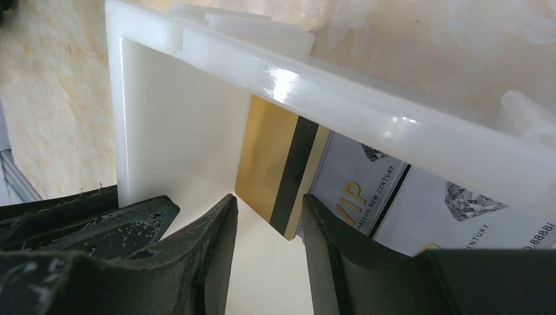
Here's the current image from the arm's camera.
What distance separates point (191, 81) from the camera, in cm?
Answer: 11
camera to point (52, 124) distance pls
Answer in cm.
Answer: 35
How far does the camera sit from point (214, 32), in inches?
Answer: 3
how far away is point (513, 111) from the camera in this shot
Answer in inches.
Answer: 4
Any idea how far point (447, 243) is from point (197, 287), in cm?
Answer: 10
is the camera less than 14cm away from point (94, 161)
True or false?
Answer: false
